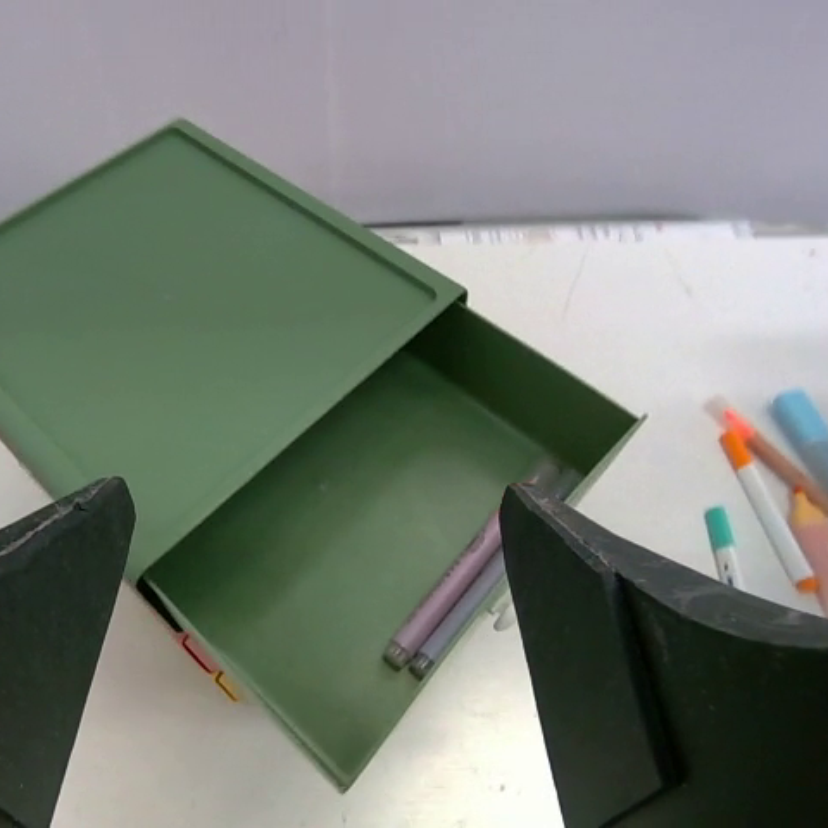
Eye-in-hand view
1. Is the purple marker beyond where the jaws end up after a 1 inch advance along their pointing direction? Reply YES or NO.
YES
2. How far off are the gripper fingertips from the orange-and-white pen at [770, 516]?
17.3 inches
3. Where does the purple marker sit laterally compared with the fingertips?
right 2.6 inches
